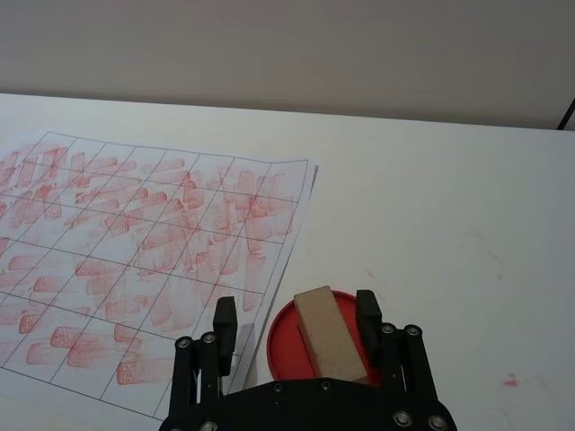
closer to camera (pixel (282, 106) vs the flat red disc seen at (286, 345)) = flat red disc seen at (286, 345)
the stamp seen at (330, 335) range from camera (cm) = 15.8
nearest to cam (pixel (258, 174)|pixel (75, 286)) = pixel (75, 286)
pixel (495, 347) depth (from camera) (cm) = 18.5
